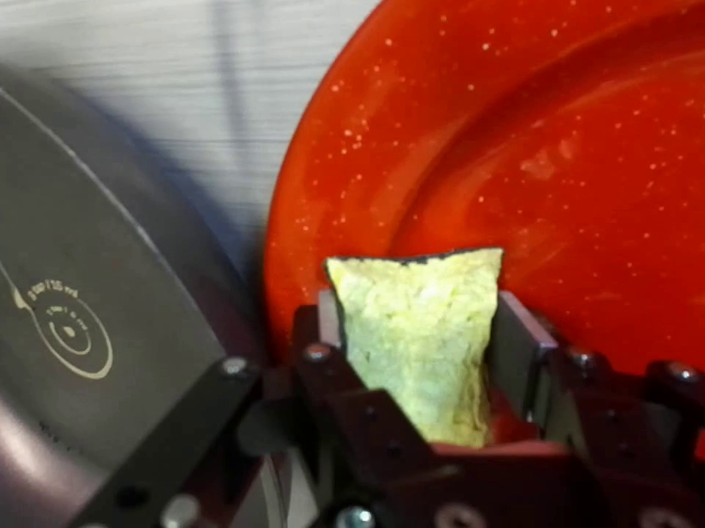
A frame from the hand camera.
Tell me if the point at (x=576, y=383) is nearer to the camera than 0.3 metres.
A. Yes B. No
A
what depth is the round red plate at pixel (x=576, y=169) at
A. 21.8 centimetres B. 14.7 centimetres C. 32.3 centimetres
B
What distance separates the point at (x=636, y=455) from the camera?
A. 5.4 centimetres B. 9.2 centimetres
B
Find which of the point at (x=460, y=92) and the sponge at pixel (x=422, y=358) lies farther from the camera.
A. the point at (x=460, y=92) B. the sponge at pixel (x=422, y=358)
B
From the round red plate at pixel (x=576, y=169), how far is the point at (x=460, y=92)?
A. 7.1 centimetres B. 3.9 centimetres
B
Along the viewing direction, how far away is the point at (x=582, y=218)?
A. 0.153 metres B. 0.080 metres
A
